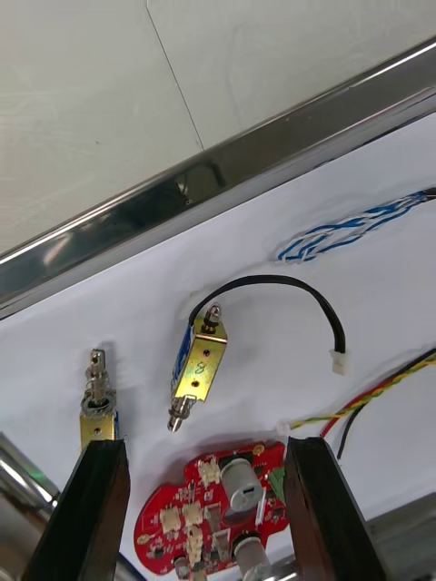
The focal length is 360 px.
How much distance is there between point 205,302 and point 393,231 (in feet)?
0.270

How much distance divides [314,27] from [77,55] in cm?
7.6

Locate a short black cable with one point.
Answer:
(273, 280)

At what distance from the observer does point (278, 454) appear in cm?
17.6

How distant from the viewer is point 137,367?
0.150 meters

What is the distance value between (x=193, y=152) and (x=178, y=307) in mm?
59

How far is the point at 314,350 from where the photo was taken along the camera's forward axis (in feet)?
0.530

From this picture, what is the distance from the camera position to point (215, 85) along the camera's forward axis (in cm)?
11.7

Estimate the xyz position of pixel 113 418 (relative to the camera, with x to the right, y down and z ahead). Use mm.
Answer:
(-38, 54, 141)

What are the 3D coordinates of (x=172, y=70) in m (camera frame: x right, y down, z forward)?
(-0.012, -0.068, 0.114)

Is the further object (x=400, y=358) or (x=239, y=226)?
(x=400, y=358)

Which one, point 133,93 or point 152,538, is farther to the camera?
point 152,538

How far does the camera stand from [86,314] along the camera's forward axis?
0.138m

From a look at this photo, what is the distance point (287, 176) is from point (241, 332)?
0.066 meters

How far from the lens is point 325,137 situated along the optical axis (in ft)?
0.323

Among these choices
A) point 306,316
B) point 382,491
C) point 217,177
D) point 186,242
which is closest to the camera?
point 217,177

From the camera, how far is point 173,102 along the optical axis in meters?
0.117

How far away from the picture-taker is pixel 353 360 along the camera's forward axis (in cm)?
16.7

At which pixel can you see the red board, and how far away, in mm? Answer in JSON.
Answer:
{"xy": [222, 508], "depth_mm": 177}
